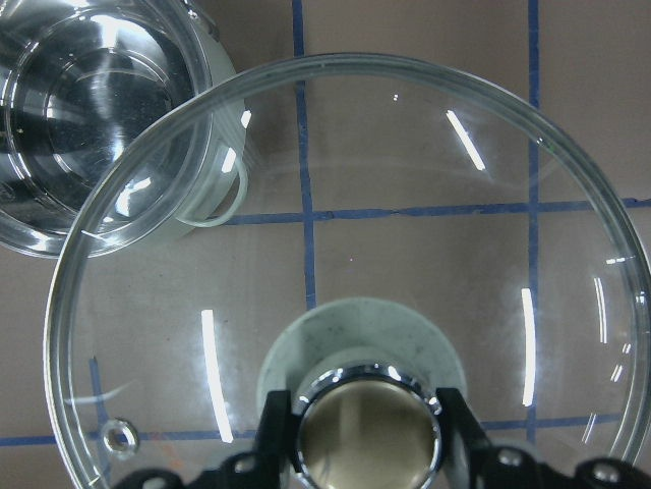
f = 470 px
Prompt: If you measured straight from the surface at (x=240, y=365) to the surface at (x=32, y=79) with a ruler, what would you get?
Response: 346 millimeters

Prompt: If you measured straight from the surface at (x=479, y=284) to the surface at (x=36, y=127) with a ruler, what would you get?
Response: 469 millimeters

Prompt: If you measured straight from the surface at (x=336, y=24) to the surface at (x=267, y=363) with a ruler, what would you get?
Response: 412 millimeters

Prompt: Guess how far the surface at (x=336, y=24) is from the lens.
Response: 474 millimeters

